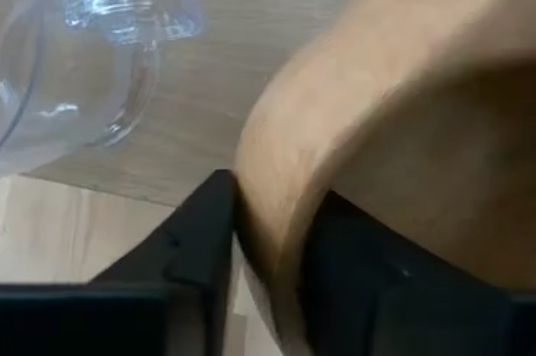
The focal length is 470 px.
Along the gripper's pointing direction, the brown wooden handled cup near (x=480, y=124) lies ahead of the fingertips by 0.5 in.
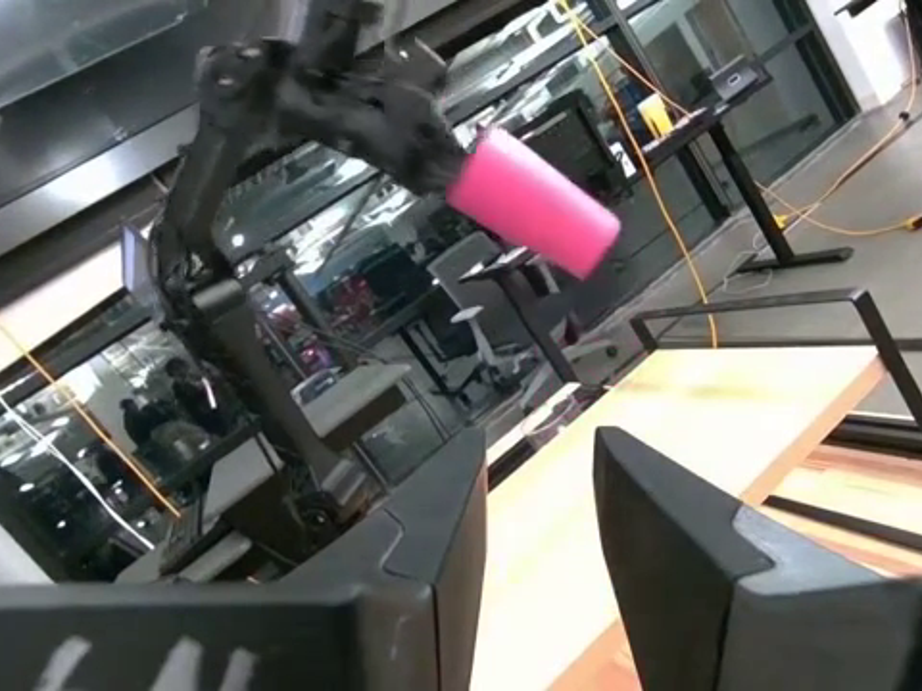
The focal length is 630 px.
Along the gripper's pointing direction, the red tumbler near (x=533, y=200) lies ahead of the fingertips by 17.0 in.
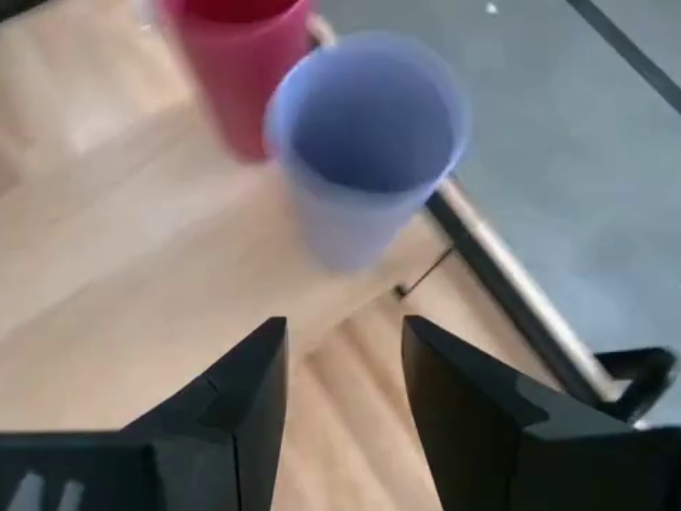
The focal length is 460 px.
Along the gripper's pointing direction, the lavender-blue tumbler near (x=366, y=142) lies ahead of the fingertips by 5.5 in.
